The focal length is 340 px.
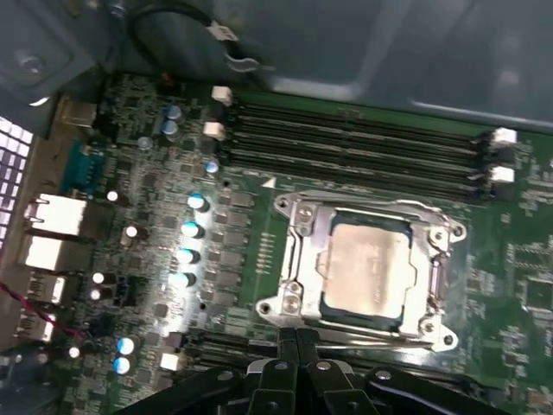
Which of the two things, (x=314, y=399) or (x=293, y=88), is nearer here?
(x=314, y=399)

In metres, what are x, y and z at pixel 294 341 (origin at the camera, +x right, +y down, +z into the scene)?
(0.008, 0.053, 0.142)

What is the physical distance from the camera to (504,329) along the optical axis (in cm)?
17.6

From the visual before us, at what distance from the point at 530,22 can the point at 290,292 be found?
148mm

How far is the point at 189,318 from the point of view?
0.180 m

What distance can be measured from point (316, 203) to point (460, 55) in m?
0.094

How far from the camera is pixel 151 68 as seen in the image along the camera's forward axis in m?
0.193

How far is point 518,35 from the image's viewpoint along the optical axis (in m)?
0.130

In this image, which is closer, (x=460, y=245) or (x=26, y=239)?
(x=26, y=239)

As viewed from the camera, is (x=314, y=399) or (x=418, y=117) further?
(x=418, y=117)

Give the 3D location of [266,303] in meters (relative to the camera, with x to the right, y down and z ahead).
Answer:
(-0.004, 0.048, 0.179)

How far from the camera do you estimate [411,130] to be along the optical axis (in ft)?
0.624

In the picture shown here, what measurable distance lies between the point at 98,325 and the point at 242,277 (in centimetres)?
7.5

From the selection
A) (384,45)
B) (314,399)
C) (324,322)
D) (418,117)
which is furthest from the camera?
(418,117)

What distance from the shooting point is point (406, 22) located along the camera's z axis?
0.133 m

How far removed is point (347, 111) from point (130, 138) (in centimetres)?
12.5

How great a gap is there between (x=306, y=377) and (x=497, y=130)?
157 millimetres

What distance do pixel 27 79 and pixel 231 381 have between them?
0.137 meters

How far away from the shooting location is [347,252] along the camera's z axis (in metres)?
0.176

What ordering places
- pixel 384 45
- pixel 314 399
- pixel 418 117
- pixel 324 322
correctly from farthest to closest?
1. pixel 418 117
2. pixel 324 322
3. pixel 384 45
4. pixel 314 399

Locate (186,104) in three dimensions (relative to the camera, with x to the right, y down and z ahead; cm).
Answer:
(-5.2, -6.3, 19.9)

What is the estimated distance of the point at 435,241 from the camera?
178 millimetres

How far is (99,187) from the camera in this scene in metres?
0.191
